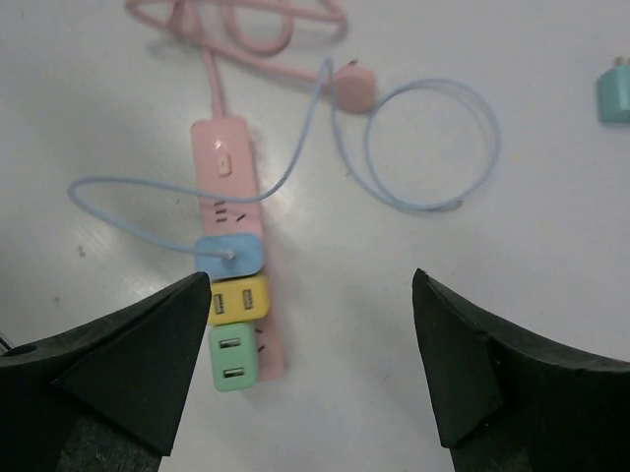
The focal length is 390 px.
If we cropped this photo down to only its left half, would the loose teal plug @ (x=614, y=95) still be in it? no
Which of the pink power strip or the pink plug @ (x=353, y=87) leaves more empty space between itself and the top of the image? the pink power strip
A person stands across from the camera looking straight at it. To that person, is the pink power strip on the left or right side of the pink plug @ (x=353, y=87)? right
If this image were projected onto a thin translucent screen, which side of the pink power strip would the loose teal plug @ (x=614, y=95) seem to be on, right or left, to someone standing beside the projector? right
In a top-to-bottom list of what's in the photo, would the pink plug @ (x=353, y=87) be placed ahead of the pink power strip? yes
